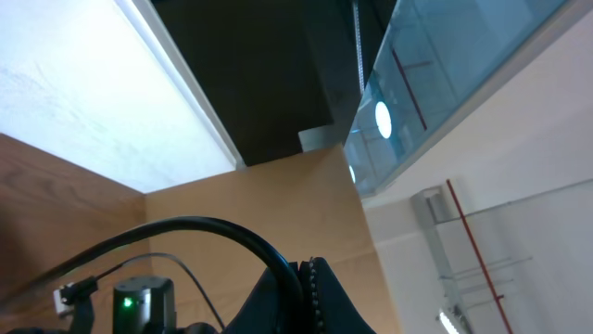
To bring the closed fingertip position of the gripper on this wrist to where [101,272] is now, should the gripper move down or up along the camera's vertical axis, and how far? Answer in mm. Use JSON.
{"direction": "down", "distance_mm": 240}

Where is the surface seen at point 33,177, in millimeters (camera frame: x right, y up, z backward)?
(-566, -22, -636)

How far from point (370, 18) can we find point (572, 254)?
275.6cm

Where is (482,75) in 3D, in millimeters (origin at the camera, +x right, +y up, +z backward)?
(672, 335, -1091)

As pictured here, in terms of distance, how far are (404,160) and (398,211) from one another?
1.637m

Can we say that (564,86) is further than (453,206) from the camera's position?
No

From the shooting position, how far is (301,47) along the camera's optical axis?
67.2 centimetres

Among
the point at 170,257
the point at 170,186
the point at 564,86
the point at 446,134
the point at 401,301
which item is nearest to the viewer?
the point at 170,257

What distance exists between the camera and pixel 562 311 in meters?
2.518

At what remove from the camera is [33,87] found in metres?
0.500

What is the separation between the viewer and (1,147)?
0.578 m

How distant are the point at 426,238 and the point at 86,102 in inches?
137.96

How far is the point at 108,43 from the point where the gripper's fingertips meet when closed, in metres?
0.518

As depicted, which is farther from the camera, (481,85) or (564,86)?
(564,86)

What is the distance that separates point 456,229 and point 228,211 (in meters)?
2.715

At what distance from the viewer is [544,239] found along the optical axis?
2.521m

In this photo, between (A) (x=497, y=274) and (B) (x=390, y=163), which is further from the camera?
(A) (x=497, y=274)

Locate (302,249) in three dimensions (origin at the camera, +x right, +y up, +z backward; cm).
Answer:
(1.3, -28.3, -104.7)

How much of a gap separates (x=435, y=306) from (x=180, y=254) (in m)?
3.077

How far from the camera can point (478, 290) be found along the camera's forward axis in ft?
9.322

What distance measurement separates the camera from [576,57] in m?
0.979

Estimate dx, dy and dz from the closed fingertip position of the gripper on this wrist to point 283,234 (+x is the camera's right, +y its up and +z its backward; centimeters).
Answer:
(-5.1, -20.2, -96.9)

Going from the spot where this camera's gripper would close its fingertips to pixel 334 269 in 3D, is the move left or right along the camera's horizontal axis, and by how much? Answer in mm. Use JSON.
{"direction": "right", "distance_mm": 124}

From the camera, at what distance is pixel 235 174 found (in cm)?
114.4

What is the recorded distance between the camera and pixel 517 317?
8.833 feet

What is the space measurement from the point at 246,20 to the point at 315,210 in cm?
69.3

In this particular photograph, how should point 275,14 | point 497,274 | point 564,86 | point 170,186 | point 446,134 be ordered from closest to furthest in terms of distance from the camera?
point 275,14 < point 170,186 < point 564,86 < point 446,134 < point 497,274
